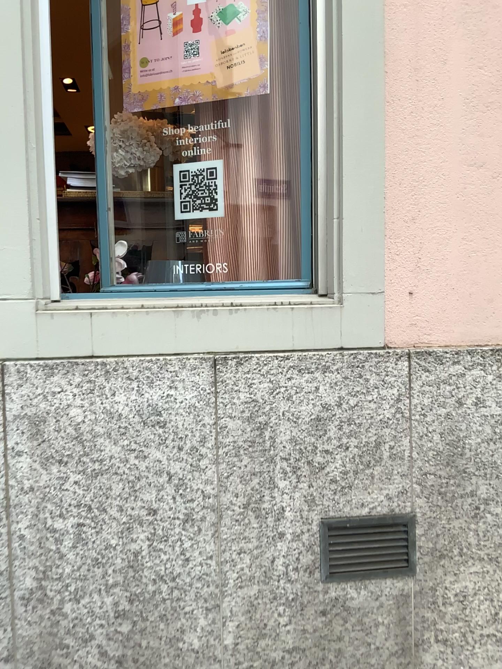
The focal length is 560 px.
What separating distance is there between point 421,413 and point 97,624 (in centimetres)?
120

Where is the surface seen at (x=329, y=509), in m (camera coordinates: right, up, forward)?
(0.25, -0.58, 1.77)

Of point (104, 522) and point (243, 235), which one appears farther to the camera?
point (243, 235)

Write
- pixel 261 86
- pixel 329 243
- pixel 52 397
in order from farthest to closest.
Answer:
pixel 261 86, pixel 329 243, pixel 52 397

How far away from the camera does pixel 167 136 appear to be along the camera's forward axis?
222cm

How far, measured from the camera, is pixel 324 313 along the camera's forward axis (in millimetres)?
1775

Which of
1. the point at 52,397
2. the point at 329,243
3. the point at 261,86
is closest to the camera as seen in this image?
the point at 52,397

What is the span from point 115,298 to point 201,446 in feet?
1.76

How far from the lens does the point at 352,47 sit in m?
1.72

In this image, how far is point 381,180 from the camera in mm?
1763

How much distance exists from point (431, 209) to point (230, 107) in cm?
96

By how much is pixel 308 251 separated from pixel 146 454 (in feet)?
2.79

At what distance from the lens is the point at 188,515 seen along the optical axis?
1.72 m

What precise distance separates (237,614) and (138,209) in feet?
5.40

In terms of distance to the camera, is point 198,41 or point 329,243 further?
point 198,41

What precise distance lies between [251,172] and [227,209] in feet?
0.56

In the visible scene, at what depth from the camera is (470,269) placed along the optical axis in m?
1.81

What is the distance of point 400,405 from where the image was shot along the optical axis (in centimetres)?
178

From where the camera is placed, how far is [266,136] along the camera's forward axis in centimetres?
223

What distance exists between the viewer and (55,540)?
66.2 inches

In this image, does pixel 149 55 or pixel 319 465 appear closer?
pixel 319 465

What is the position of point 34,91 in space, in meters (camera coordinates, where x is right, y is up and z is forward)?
(-0.66, 0.72, 1.69)

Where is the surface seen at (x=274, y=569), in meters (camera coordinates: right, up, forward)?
(0.08, -0.76, 1.75)
